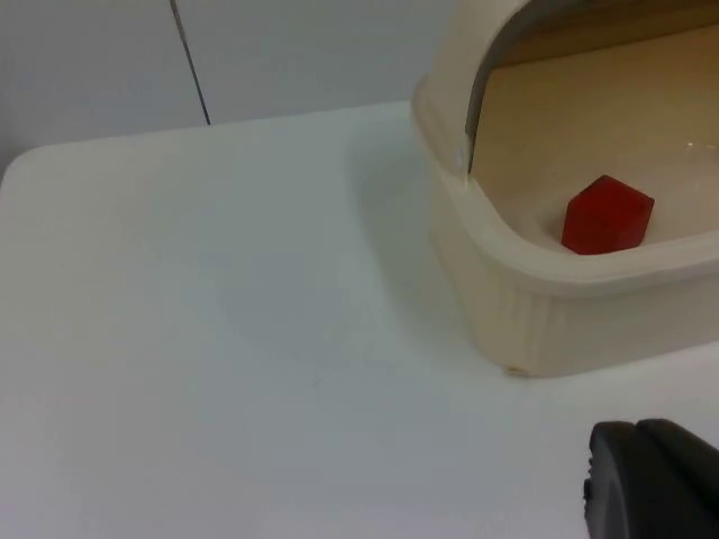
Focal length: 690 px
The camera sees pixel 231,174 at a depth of 69 cm.
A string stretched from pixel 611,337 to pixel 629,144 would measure 25 cm.
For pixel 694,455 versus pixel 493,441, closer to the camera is pixel 694,455.
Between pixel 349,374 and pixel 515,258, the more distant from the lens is pixel 349,374.
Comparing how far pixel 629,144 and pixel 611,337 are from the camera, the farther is pixel 629,144.
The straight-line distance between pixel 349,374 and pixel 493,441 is 12 cm.
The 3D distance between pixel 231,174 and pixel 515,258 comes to 36 cm.
